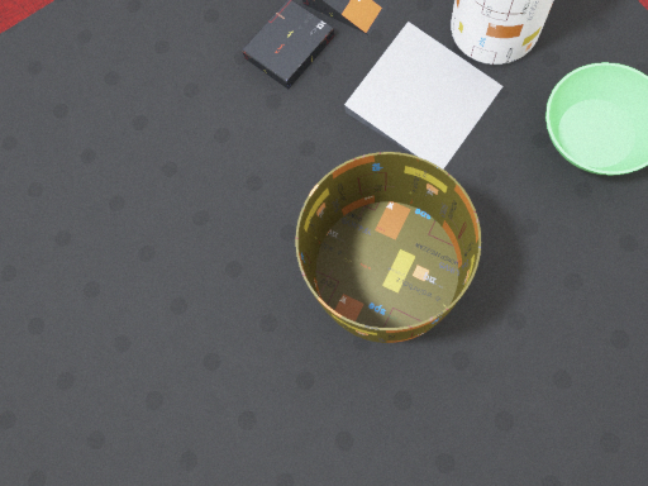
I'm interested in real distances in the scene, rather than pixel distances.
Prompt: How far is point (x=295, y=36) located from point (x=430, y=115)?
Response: About 120 millimetres

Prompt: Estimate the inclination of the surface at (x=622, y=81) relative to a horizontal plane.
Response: About 65°

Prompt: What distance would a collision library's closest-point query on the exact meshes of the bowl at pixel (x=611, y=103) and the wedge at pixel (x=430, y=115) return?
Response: About 42 millimetres

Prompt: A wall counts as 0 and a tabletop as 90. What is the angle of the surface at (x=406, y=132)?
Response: About 81°

